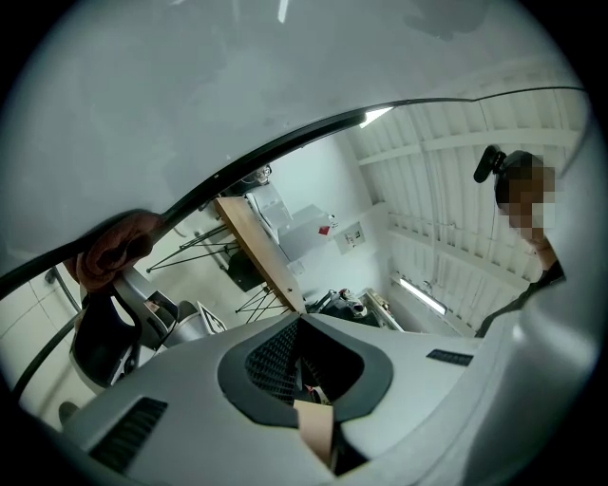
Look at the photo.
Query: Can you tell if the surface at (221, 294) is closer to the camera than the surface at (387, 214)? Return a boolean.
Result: True
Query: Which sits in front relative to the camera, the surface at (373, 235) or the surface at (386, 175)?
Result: surface at (386, 175)
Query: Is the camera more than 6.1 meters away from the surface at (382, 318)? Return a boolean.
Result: False
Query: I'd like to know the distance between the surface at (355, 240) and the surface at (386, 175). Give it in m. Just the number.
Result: 1.37
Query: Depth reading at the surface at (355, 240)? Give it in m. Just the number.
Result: 2.77
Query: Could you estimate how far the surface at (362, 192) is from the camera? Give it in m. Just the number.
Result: 2.68
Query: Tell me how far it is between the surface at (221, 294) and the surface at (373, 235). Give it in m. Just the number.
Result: 2.87
